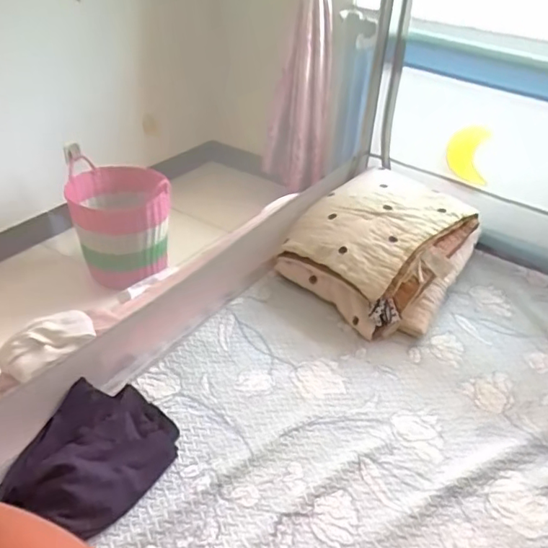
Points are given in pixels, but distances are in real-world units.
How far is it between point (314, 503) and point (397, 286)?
22.58 inches

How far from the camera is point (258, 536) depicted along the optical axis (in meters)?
0.952

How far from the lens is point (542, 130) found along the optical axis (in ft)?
4.932

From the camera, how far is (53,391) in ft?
3.385

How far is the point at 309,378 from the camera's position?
4.090 feet

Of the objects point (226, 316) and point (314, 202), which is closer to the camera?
point (226, 316)

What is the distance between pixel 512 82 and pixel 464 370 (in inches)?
32.61

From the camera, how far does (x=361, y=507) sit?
1.011 m

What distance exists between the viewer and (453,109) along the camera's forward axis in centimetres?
154.9

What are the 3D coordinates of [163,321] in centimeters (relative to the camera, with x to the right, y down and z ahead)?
(-25.2, 10.9, 122.0)

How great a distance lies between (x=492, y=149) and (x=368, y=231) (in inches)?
18.68

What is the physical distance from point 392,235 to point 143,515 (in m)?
0.880

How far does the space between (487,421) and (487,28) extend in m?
1.128

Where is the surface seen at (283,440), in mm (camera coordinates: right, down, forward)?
(19, 346, 1112)

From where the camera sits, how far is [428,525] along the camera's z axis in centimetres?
98.3

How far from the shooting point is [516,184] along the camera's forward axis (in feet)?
5.204

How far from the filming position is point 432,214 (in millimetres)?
1447

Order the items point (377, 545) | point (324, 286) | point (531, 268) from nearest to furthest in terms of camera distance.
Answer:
point (377, 545)
point (324, 286)
point (531, 268)

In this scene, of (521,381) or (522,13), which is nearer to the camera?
(521,381)

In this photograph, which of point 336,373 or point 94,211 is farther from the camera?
point 94,211

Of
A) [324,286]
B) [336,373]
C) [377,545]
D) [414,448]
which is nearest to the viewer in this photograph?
[377,545]

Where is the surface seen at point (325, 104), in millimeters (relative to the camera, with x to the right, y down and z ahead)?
(196, -642, 2035)

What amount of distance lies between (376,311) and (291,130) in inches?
42.14
